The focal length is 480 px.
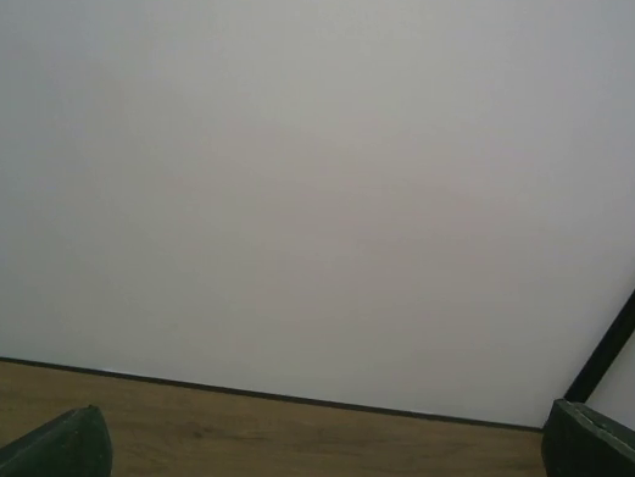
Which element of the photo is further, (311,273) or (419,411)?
(419,411)

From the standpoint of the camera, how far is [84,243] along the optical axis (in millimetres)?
625

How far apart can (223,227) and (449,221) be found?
34.6 centimetres

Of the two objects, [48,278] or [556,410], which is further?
[48,278]

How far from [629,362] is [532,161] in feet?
1.57

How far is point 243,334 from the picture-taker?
735 mm

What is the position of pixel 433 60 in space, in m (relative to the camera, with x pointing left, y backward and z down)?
(-0.154, -0.641, -0.236)

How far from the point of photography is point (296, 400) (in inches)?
30.88

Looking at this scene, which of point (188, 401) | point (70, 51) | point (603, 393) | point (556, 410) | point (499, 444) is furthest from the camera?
point (603, 393)

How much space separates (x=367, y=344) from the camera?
31.52 inches

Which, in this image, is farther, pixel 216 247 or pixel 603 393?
pixel 603 393

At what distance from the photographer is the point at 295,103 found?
619mm

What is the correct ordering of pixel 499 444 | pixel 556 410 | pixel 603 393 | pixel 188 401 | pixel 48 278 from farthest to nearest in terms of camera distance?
pixel 603 393 → pixel 499 444 → pixel 188 401 → pixel 48 278 → pixel 556 410

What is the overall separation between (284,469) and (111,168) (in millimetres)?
447

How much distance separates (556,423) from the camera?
0.09 meters

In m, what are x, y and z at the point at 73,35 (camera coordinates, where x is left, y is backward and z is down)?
(0.268, -0.533, -0.222)

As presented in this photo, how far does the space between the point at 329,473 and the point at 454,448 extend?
267 mm

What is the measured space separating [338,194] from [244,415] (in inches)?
13.76

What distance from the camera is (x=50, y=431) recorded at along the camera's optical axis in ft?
0.25

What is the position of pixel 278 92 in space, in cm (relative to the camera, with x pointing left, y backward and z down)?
(4.9, -60.9, -18.3)

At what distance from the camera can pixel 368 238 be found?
724 millimetres

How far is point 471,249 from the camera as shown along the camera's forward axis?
778 millimetres

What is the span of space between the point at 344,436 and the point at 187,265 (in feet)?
1.16
